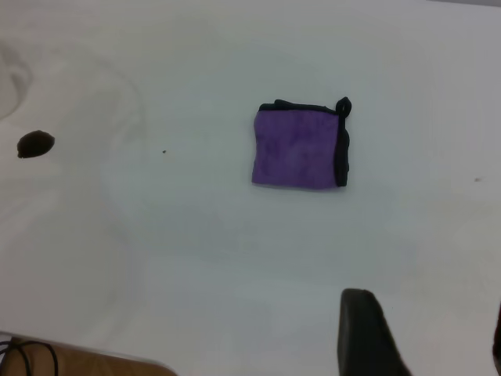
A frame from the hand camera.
Which is the wider of the two in real life, the rag or the stain?
The rag
What horizontal direction, left or right, takes the rag to the stain in this picture?
Left
